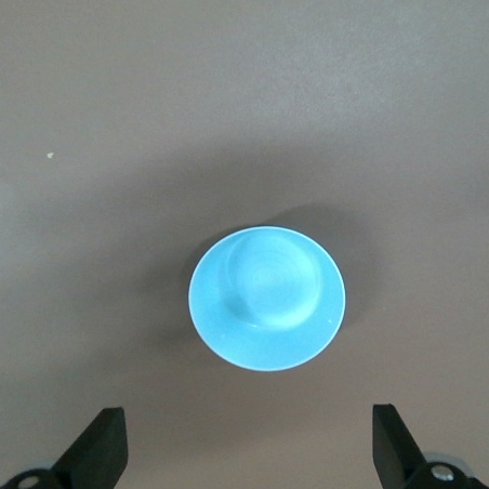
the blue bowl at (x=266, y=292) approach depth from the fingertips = 212 millimeters.
